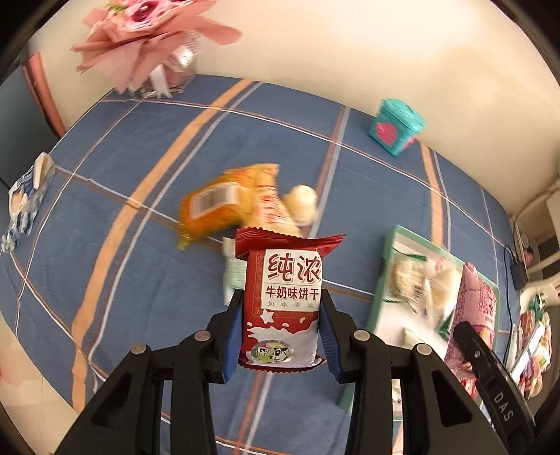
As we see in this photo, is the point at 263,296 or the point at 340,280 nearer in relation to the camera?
the point at 263,296

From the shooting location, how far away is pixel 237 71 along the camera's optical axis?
401 millimetres

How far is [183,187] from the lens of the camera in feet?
0.841

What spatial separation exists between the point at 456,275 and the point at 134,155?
19.49 inches

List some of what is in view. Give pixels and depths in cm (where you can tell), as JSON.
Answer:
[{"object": "red milk biscuit packet", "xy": [285, 301], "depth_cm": 10.2}, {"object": "pink bouquet", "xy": [150, 38]}, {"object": "pink packet", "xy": [477, 315]}, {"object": "pale jelly cup", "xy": [302, 206], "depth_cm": 24.0}, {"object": "blue-white wrapper", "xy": [26, 196]}, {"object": "orange packet", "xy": [213, 210], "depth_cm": 18.4}]

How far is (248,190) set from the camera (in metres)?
0.192

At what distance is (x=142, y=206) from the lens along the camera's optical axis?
0.780ft

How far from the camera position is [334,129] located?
13.36 inches

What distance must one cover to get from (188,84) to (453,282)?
61.5 cm

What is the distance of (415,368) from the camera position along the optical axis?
2.16 inches

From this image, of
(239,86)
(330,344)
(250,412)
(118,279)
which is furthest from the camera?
(239,86)

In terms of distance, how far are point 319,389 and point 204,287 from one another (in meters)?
0.164

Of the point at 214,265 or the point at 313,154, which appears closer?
the point at 214,265

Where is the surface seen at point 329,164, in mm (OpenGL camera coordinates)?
(76, 114, -301)

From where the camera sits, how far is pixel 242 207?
0.187 m

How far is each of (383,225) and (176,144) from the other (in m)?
0.331

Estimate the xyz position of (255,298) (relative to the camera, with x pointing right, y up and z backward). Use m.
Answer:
(-0.011, -0.028, -0.101)

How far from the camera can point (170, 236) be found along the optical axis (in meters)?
0.229
